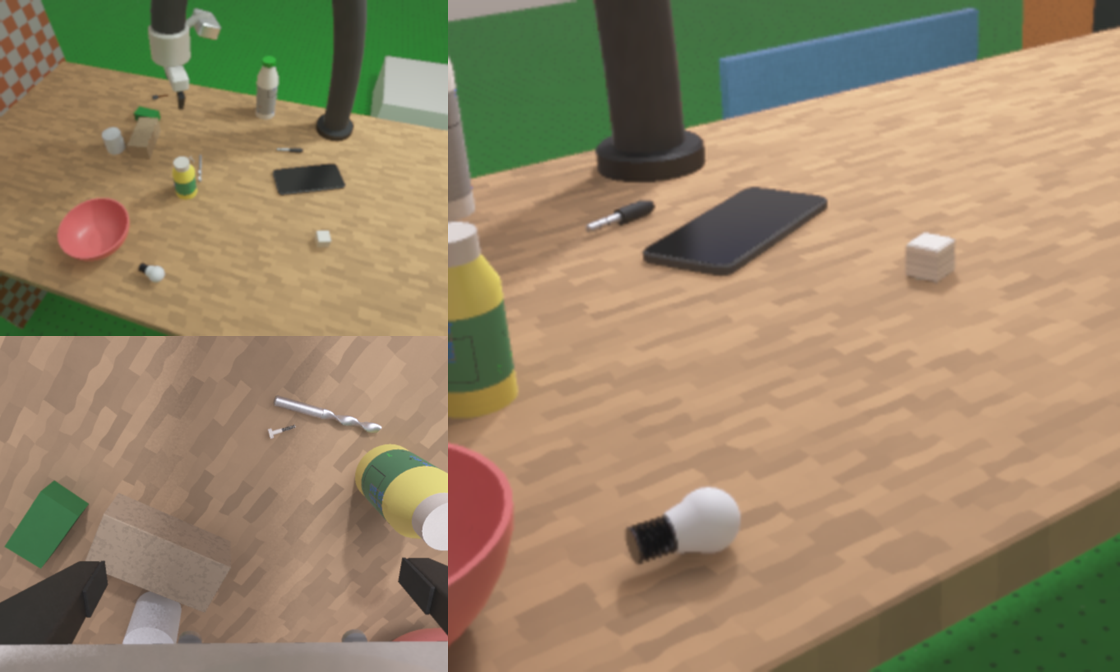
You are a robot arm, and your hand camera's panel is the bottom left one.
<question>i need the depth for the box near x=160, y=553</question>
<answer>Maybe 11.0 in.</answer>
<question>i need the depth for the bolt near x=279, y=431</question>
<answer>Maybe 11.1 in.</answer>
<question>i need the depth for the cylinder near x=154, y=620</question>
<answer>Maybe 12.0 in.</answer>
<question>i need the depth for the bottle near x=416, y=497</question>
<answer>Maybe 8.9 in.</answer>
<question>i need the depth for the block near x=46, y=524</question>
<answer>Maybe 11.4 in.</answer>
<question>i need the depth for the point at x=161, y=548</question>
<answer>Maybe 10.9 in.</answer>
